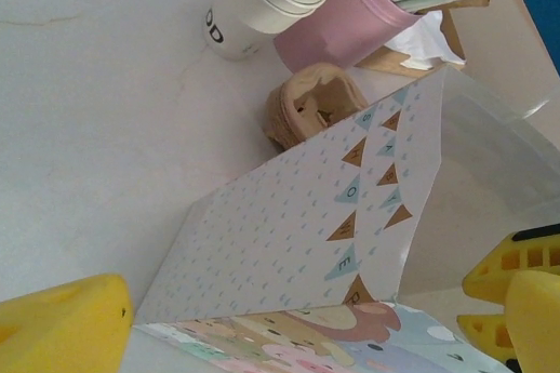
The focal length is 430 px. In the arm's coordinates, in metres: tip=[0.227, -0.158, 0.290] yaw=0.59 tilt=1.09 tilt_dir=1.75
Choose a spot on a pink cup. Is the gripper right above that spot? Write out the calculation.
Pink cup: pixel (357, 20)
Spot straight below the gripper: (72, 344)
Offset right in the picture ≈ 0.172 m
Offset up in the picture ≈ 0.298 m
Picture right, in the arm's axes = (cos(yaw), sin(yaw)) = (cos(0.59), sin(0.59)) = (0.831, 0.556)
Picture up, in the arm's axes = (-sin(yaw), cos(yaw)) = (-0.556, 0.831)
Move = offset right * picture right + offset up * picture up = 0.172 * (0.831, 0.556) + 0.298 * (-0.556, 0.831) = (-0.023, 0.343) m
Target = tip + move = (0.227, -0.158) + (-0.023, 0.343) = (0.204, 0.185) m
Length of the move = sqrt((-0.023)^2 + 0.343^2) = 0.344 m
Lined up (within 0.02 m)? 0.344 >= 0.02, so no
